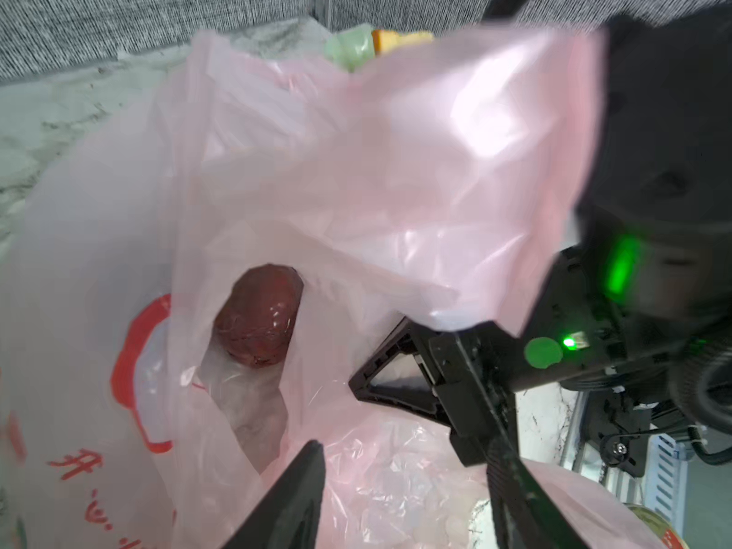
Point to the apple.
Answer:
[258, 322]

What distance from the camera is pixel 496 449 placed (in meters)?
0.077

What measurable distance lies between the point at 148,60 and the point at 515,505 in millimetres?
578

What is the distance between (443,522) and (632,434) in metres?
0.227

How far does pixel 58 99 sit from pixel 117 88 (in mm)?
54

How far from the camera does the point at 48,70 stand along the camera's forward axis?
0.402m

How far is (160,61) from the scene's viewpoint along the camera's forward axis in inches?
17.47

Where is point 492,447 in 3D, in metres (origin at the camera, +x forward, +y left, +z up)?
(0.078, -0.034, -0.043)

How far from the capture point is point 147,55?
17.47 inches

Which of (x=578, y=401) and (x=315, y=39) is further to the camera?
(x=315, y=39)

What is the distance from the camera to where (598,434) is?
29.2cm

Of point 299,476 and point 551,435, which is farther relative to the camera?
point 551,435

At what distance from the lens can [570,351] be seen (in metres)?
0.118

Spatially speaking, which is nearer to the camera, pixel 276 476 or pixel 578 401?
pixel 276 476

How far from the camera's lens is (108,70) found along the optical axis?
1.363 ft

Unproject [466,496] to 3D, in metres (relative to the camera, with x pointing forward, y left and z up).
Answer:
(0.247, -0.086, -0.174)

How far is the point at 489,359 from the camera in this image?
0.133 m

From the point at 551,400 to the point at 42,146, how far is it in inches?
22.73
